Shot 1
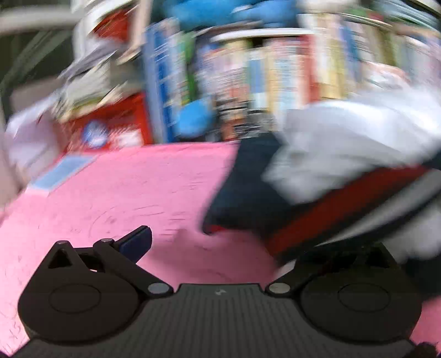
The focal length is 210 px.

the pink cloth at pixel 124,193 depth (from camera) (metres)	0.293
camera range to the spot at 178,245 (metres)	0.191
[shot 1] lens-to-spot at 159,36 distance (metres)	0.351
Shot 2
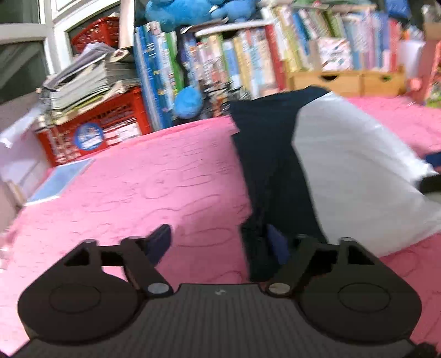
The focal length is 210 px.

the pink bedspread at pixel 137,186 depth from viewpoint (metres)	0.287
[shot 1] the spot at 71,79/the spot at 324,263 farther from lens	spot at 71,79
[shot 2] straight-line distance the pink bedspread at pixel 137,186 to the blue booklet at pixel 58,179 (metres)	0.314
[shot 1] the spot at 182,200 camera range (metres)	0.261
